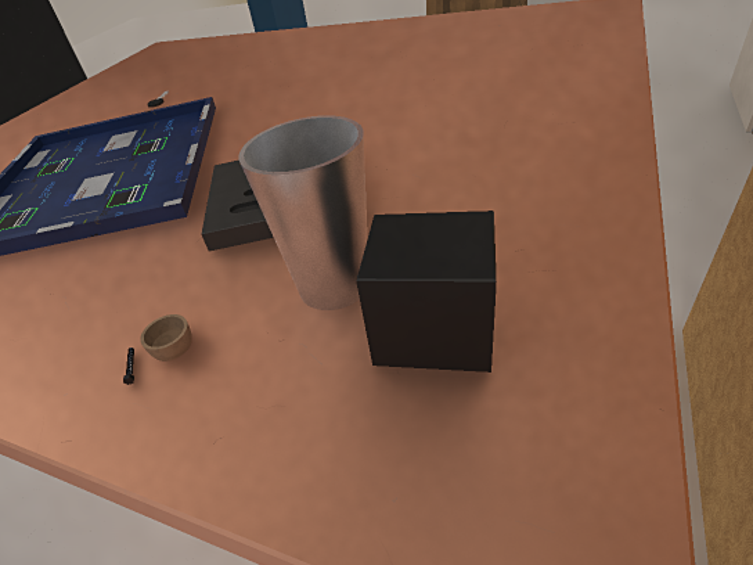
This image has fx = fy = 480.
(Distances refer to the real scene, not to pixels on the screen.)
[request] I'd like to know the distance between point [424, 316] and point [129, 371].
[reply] approx. 0.19 metres
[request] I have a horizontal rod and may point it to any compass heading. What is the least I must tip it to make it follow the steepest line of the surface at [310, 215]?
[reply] approx. 84°
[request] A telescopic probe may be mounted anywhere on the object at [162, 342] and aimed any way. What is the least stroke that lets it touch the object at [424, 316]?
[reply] approx. 0.12 metres
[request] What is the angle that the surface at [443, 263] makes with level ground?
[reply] approx. 0°
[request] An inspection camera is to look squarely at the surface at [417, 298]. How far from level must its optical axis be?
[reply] approx. 0°
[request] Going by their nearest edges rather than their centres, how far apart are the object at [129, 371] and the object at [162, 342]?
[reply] approx. 0.01 metres
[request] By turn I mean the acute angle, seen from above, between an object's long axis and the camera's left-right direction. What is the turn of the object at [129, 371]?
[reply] approx. 71°
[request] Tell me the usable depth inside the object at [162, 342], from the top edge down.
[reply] approx. 0.01 metres
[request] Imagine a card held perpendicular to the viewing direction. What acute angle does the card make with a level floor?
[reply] approx. 50°
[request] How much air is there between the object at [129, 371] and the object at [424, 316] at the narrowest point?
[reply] approx. 0.15 metres
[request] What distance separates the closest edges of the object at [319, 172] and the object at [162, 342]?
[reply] approx. 0.07 metres
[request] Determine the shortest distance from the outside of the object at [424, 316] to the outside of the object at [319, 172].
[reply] approx. 0.01 metres
